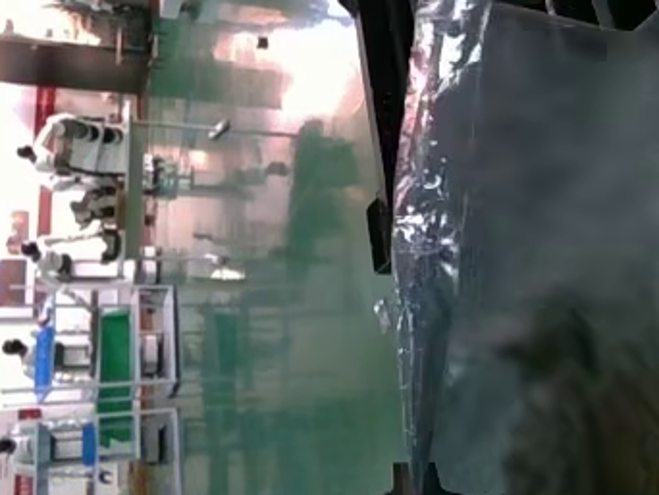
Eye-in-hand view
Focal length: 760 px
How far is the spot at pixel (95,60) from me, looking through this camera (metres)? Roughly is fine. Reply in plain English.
The camera is 7.1 meters from the spot at pixel (95,60).
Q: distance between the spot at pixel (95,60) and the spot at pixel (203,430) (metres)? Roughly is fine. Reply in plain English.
Around 3.6 meters, point to point.
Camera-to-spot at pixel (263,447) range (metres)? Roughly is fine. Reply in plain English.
4.4 meters, roughly.
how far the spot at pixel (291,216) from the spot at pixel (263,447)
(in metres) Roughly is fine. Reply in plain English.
I'd say 1.4 meters.
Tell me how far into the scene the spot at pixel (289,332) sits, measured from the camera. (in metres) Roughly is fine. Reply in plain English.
Roughly 4.0 meters from the viewpoint.
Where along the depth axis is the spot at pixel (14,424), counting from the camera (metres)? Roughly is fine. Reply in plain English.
Around 6.8 meters.
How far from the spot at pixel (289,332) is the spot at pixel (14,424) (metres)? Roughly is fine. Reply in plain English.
roughly 3.9 meters
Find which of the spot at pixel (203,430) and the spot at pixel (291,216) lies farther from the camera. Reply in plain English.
The spot at pixel (203,430) is the farther one.
